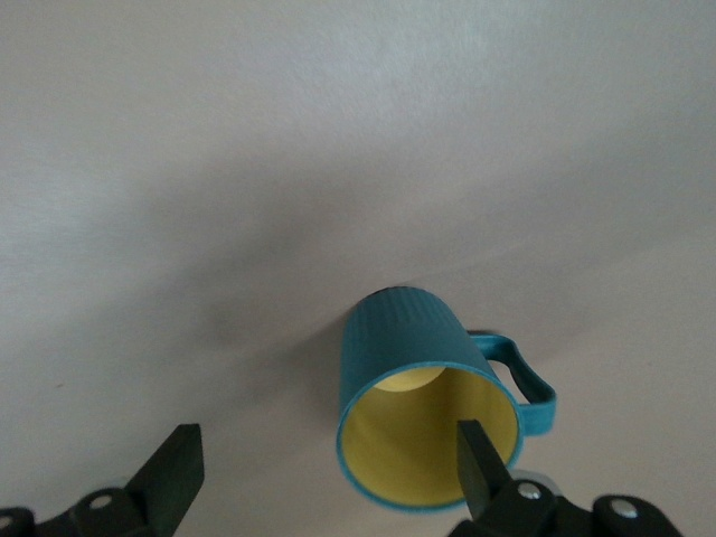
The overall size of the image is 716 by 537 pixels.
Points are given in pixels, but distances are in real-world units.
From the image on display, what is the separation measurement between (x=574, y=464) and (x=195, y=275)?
30.7cm

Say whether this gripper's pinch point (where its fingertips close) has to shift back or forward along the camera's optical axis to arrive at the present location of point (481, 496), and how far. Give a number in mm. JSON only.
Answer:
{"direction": "back", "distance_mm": 45}

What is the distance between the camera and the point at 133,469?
0.308 metres

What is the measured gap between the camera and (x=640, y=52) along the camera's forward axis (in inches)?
9.29

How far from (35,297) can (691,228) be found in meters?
0.412

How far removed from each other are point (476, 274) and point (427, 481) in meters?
0.124

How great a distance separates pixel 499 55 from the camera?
23.3 cm

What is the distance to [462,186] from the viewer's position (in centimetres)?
25.5

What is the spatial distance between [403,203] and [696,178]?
0.588ft

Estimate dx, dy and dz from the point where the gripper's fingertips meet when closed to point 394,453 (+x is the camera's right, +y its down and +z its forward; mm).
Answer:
(29, 42, 76)

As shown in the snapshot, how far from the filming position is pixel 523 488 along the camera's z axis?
10.5 cm

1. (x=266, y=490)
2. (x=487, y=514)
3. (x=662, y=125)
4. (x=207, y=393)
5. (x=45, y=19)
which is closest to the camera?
(x=487, y=514)

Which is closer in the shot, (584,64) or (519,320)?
(584,64)

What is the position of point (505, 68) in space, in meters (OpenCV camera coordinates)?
(0.079, -0.110, 0.235)

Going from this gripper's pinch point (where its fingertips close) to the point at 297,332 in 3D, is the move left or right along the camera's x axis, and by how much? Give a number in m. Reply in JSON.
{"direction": "left", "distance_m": 0.030}

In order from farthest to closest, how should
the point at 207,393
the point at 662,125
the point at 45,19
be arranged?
the point at 207,393 > the point at 662,125 > the point at 45,19

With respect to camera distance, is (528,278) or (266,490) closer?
(528,278)

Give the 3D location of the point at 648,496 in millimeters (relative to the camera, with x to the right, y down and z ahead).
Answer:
(228, 179, 340)

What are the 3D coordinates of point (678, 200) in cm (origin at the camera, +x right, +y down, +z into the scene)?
(19.6, -4.3, 26.4)

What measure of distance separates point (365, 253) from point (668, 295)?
204mm

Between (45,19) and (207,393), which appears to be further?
(207,393)

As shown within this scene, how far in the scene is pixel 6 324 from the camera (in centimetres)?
26.9

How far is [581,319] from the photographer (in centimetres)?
28.7

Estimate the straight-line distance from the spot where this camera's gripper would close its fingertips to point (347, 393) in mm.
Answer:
39

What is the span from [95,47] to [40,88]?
38 millimetres

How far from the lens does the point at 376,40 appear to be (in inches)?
8.99

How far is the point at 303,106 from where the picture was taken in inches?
9.33
